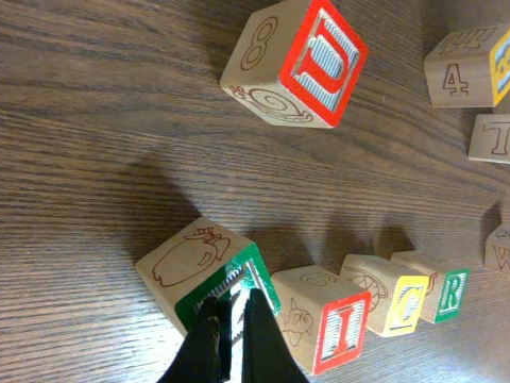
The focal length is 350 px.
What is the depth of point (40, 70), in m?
0.09
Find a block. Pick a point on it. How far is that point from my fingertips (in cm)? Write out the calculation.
Where the fingertips would meet: at (220, 314), depth ≈ 9.5 cm
Block: at (292, 70), depth ≈ 9.7 cm
Forward = object depth − fingertip depth = 9.7 − 9.5 = 0.2 cm
Right of the fingertips ≈ 2.0 cm
Down from the fingertips ≈ -6.8 cm
Distance = √(forward² + right² + down²) = √(0.2² + 2.0² + (-6.8)²) = 7.1 cm
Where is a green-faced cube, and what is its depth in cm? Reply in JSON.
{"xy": [448, 277], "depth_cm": 18.0}
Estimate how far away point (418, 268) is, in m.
0.19
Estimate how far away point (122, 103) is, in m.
0.10
